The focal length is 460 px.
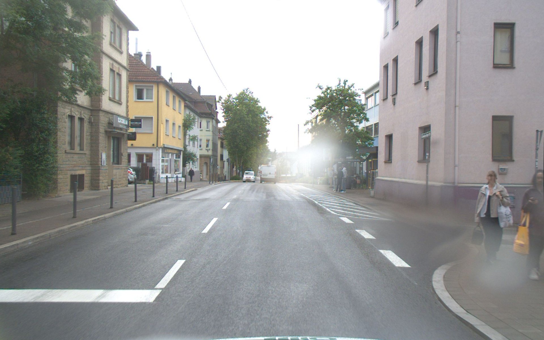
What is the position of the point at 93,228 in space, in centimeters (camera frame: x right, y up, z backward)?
(-448, -142, -1119)

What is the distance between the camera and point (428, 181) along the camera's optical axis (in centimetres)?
1729

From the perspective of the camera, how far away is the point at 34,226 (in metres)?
10.5

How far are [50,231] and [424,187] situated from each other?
13.4 meters

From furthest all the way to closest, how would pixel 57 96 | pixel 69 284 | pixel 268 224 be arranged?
pixel 57 96 → pixel 268 224 → pixel 69 284

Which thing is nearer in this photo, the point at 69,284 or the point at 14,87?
the point at 69,284

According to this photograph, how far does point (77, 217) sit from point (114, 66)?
18.8 m

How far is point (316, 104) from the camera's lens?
44.0 m

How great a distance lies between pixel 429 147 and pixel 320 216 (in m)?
5.24

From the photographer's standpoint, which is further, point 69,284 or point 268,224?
point 268,224

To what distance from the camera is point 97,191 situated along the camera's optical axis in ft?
86.1

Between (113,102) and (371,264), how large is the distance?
24.9 m

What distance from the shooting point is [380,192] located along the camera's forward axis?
971 inches

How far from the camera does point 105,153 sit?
27.5 metres

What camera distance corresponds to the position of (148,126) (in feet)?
141

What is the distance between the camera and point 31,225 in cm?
1087

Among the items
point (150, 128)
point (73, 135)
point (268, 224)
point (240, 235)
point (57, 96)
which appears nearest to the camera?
point (240, 235)

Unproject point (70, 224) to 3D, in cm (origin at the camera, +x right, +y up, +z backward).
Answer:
(-503, -133, -1119)

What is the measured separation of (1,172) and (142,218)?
7397mm

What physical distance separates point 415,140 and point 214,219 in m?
10.5

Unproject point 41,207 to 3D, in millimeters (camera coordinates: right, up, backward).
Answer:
(-8432, -1392, -16440)

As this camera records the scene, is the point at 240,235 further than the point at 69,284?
Yes

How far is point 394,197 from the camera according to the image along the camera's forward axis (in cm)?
2198
